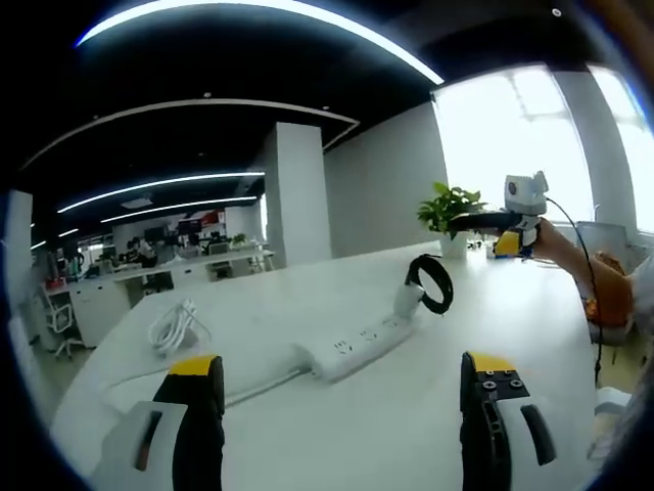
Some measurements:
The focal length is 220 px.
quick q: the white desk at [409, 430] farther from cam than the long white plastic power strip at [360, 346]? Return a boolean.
false
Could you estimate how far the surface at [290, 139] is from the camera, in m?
approx. 2.790 m
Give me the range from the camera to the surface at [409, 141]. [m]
approx. 2.457 m
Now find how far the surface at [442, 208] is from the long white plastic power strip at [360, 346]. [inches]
approx. 34.2 in
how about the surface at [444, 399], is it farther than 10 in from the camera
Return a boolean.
false
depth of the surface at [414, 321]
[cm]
approx. 33.0 cm
